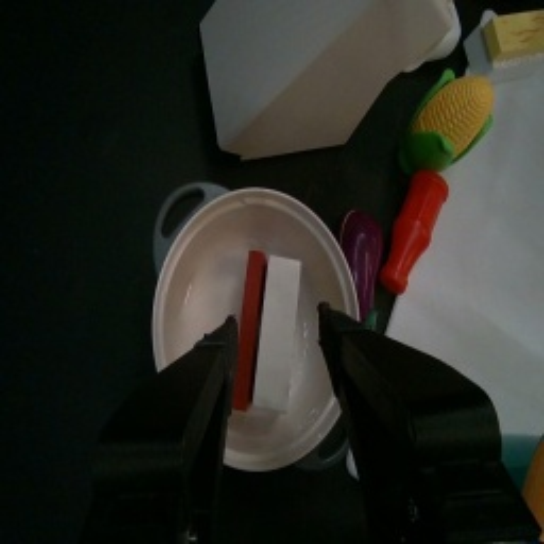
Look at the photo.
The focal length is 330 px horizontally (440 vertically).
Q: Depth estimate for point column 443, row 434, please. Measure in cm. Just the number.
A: 7.2
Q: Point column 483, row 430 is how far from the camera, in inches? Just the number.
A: 2.8
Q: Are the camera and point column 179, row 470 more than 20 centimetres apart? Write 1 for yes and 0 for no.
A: 0
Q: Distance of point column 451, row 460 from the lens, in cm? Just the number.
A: 7.2
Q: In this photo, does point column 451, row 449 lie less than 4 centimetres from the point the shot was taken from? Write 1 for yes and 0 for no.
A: 0
